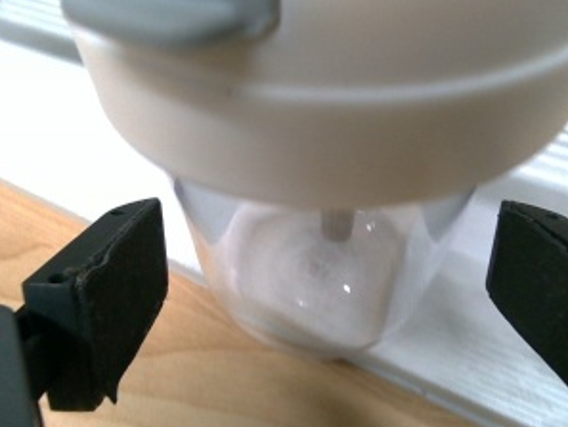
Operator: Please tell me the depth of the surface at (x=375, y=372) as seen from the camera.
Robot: 0.136 m
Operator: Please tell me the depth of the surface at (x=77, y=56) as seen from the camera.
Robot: 0.237 m
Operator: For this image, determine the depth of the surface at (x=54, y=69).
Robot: 0.231 m
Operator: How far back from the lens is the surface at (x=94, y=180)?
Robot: 0.177 m
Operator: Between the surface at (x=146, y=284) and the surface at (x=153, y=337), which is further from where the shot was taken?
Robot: the surface at (x=153, y=337)
